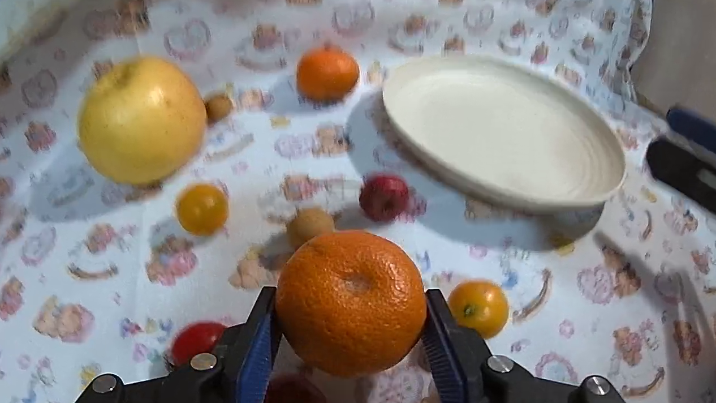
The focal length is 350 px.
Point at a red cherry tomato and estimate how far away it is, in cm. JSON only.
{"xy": [197, 338], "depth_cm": 12.2}
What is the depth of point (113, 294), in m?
0.15
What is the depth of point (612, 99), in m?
0.40
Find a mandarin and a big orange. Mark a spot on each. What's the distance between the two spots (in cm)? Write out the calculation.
Mandarin: pixel (326, 72), depth ~ 24.5 cm
Big orange: pixel (350, 294), depth ~ 9.7 cm
Difference across the image ~ 12.5 cm
Depth difference = 24.5 - 9.7 = 14.8 cm
Straight-line distance = sqrt(difference across the image**2 + depth difference**2) = sqrt(12.5**2 + 14.8**2) = 19.4 cm
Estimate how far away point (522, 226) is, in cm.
18.7
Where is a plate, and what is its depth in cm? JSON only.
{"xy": [498, 131], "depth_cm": 24.4}
